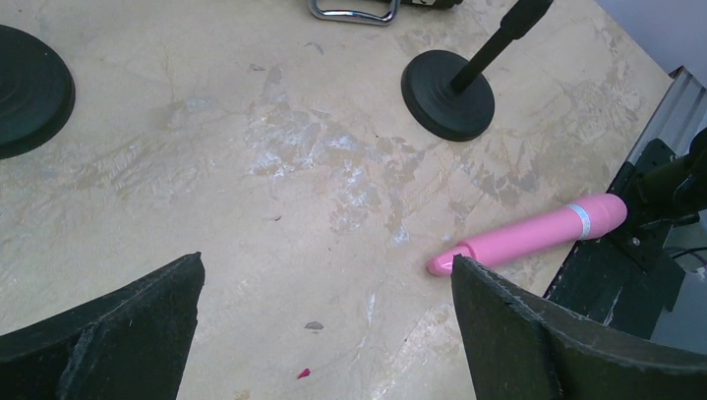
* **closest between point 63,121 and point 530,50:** Point 63,121
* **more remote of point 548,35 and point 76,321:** Point 548,35
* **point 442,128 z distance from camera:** 17.0 in
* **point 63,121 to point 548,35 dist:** 22.8 in
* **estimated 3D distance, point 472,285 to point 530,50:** 20.6 in
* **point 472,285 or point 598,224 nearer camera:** Point 472,285
